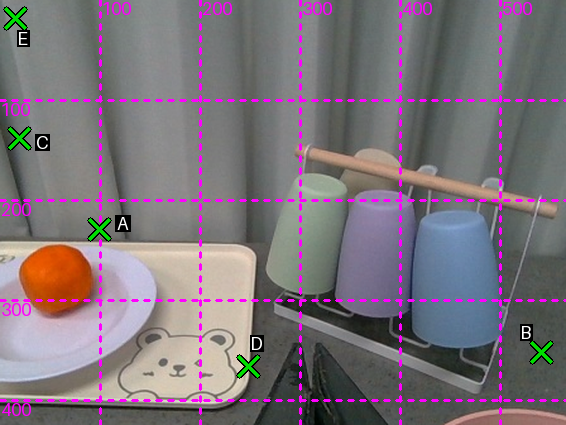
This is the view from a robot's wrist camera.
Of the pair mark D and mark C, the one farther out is mark C.
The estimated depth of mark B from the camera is 21in.
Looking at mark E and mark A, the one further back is mark A.
